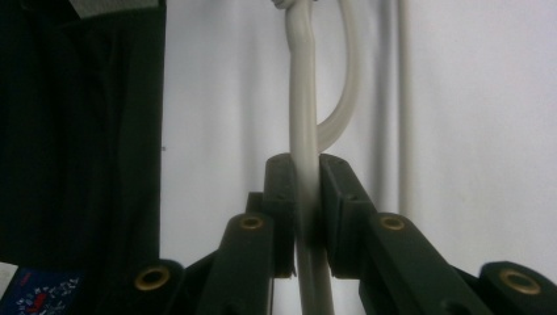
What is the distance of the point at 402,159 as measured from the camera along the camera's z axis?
0.191m

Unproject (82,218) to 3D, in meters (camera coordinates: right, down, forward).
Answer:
(-0.161, 0.050, 0.233)

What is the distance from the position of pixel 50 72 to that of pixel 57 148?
7.7 centimetres

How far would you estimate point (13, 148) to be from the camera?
211 millimetres

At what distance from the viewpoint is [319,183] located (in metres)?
0.090

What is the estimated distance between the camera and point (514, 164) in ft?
0.616

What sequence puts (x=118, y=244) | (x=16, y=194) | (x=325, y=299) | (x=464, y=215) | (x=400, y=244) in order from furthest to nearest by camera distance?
(x=118, y=244)
(x=16, y=194)
(x=464, y=215)
(x=325, y=299)
(x=400, y=244)

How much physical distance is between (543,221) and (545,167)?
0.036 m

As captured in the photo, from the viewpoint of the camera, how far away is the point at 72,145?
9.70 inches

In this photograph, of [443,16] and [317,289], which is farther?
[443,16]

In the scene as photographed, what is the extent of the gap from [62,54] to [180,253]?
0.788ft

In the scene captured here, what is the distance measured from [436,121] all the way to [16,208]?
0.306 metres

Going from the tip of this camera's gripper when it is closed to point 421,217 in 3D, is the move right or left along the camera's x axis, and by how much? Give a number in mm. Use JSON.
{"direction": "right", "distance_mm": 82}

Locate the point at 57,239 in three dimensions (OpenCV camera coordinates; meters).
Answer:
(-0.171, 0.064, 0.220)

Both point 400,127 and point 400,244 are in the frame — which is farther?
point 400,127

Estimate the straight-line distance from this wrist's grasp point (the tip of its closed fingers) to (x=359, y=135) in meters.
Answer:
0.099

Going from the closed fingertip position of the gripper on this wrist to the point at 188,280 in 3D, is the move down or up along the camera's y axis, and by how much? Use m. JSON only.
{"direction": "down", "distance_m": 0.019}

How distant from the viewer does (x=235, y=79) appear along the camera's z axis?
0.213 meters

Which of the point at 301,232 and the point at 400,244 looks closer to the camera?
the point at 400,244

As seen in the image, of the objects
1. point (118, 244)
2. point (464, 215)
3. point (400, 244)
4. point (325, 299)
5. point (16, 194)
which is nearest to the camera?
point (400, 244)

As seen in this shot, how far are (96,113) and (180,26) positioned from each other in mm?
121

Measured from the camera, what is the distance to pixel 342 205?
73 millimetres

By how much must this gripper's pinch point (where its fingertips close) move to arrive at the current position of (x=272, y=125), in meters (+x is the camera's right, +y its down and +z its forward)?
(-0.013, -0.029, 0.089)

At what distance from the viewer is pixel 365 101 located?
0.204m

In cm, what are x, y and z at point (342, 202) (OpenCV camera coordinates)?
(1.6, 1.2, 7.4)

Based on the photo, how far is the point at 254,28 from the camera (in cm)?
22.5

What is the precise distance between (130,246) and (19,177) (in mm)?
95
